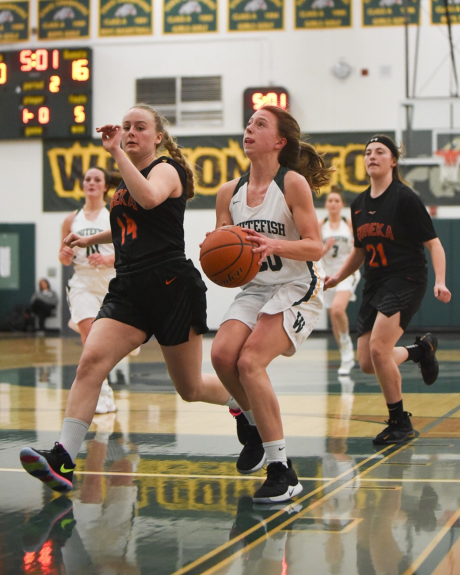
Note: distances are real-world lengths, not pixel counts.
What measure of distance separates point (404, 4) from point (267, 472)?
12622mm

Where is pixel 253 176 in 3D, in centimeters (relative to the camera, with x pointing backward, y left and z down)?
(-439, -12, -56)

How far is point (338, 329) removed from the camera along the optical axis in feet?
33.1

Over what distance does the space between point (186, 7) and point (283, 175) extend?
1477cm

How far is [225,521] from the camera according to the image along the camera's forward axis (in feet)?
11.7

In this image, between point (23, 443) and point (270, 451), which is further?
point (23, 443)

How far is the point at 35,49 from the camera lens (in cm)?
1738

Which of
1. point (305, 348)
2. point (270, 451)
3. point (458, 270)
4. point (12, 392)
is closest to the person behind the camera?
point (270, 451)

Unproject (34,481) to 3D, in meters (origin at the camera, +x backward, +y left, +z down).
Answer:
(-4.45, 0.99, 0.98)

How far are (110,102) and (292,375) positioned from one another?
1062 centimetres

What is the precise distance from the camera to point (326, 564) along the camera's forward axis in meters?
2.99

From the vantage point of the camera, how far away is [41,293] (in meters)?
18.2

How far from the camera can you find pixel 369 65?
685 inches

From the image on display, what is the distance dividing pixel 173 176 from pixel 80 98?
551 inches

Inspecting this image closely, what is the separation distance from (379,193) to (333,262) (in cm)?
539

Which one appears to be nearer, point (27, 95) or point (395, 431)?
point (395, 431)

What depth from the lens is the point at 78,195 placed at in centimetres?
1843

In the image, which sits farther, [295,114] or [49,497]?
[295,114]

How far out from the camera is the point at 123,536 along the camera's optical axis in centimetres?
334

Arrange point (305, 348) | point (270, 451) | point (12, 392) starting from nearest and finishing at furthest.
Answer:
point (270, 451) → point (12, 392) → point (305, 348)

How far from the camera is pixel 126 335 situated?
412 cm

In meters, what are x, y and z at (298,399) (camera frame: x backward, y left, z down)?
(-7.57, -0.60, 0.97)

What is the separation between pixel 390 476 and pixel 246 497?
83 cm
